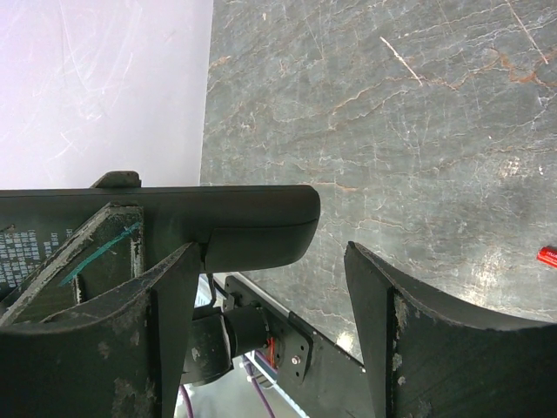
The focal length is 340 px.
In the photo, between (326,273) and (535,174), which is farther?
(326,273)

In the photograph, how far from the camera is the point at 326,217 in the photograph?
39.4 centimetres

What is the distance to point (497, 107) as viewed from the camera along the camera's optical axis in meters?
0.255

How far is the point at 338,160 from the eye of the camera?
375 millimetres

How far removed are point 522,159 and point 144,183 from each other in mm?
581

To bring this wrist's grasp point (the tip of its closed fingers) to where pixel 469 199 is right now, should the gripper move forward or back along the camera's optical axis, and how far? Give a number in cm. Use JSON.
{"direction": "forward", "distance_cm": 12.5}

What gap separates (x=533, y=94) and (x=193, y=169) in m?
0.552

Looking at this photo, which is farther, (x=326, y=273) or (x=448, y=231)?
(x=326, y=273)

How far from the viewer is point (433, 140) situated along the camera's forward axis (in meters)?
0.293

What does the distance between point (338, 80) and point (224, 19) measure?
0.889 ft

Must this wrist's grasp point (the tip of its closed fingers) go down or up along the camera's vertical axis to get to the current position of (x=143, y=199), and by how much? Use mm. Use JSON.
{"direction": "up", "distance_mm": 22}

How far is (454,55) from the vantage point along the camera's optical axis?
275mm

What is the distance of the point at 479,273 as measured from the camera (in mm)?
272

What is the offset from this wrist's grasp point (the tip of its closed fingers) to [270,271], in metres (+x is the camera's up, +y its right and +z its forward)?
(-0.070, -0.007, 0.335)

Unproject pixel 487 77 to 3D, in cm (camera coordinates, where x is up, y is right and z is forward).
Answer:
(10.1, 16.2, 25.8)

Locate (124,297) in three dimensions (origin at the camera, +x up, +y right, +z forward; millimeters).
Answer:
(-23, -40, 89)

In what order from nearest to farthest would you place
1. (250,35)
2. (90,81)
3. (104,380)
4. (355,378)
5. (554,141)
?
(104,380) → (554,141) → (355,378) → (250,35) → (90,81)

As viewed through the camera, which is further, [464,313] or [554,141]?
[554,141]

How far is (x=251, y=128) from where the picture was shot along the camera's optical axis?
19.49 inches

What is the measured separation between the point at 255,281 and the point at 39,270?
40.4 cm

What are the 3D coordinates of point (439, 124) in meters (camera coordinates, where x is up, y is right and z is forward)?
(0.073, 0.139, 0.289)

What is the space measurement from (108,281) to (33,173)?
514 millimetres

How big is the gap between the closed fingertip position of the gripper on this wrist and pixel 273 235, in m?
0.014

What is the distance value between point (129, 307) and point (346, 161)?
1.035 ft

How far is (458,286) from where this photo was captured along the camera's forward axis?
0.285 m

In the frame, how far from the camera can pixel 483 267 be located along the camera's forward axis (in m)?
0.269

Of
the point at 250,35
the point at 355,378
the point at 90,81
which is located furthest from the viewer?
the point at 90,81
